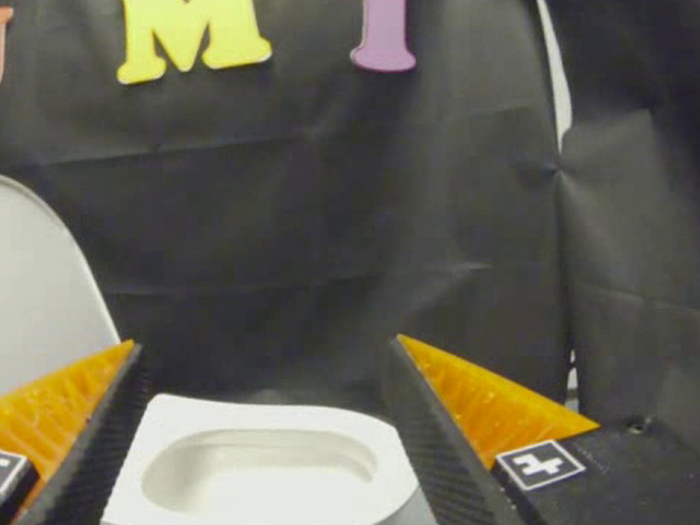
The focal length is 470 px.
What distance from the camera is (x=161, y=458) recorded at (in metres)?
0.55

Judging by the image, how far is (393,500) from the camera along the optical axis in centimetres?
47.2

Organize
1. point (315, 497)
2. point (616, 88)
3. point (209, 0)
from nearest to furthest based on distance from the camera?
point (315, 497) < point (616, 88) < point (209, 0)

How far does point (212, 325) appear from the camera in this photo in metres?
1.14

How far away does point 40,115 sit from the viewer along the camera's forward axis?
0.95 m

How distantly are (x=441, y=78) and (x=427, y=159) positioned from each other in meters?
0.21

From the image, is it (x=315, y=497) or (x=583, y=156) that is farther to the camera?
(x=583, y=156)

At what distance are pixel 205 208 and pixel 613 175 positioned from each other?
0.87 metres

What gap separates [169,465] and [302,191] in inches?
28.53

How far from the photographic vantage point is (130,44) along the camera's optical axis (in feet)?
3.02

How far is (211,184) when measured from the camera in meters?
1.04

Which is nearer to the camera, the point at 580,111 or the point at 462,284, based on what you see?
the point at 580,111

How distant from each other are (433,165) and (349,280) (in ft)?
1.18

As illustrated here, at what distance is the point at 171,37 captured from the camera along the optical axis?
3.036 feet

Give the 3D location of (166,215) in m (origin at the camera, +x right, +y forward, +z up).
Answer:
(-0.427, 1.051, 0.117)

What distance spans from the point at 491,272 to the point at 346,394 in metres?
0.51

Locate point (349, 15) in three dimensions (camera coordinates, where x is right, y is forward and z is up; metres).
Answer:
(0.016, 0.937, 0.632)

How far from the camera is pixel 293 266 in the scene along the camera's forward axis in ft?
3.62

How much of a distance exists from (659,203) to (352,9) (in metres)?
0.81

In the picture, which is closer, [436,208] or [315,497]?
[315,497]

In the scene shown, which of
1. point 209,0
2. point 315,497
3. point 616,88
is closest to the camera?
point 315,497

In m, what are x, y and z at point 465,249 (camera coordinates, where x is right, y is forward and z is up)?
(0.263, 1.063, 0.026)

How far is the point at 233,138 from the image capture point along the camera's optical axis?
39.77 inches
